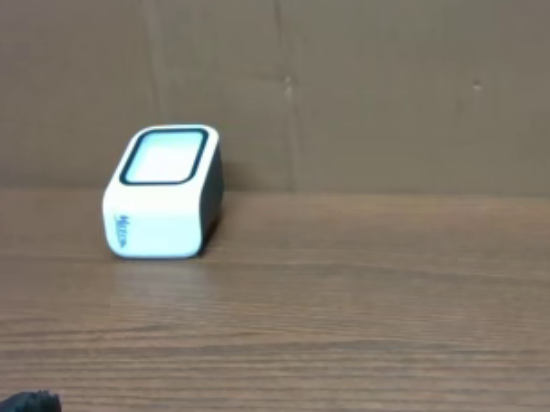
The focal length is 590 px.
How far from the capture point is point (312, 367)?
384 millimetres

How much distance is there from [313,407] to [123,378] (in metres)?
0.130

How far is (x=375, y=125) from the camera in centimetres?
59.7

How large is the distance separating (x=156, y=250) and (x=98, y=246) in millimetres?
76

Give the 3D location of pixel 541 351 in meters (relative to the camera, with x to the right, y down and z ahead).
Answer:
(0.176, 0.096, 0.368)

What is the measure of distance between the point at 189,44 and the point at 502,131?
0.331m

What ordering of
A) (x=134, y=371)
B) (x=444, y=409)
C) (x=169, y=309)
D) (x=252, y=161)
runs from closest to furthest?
(x=444, y=409)
(x=134, y=371)
(x=169, y=309)
(x=252, y=161)

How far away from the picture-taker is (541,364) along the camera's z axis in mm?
358

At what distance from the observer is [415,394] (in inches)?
13.76

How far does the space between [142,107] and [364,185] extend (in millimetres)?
260

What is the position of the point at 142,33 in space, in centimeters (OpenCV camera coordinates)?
(-13.7, -18.1, 63.4)

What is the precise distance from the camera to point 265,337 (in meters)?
0.419

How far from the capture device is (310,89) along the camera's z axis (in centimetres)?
60.3

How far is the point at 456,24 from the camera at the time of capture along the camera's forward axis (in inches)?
21.04

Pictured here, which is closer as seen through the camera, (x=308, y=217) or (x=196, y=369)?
(x=196, y=369)

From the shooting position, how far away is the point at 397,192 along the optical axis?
619 mm

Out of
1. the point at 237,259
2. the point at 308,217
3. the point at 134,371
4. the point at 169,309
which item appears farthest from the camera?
the point at 308,217

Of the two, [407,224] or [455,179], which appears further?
[455,179]

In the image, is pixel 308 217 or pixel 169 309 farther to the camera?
pixel 308 217

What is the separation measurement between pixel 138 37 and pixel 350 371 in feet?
1.411

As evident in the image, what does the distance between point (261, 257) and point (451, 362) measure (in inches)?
8.12

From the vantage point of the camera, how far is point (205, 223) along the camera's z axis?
0.544 meters

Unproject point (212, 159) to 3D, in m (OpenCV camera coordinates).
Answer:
(-0.056, -0.043, 0.553)
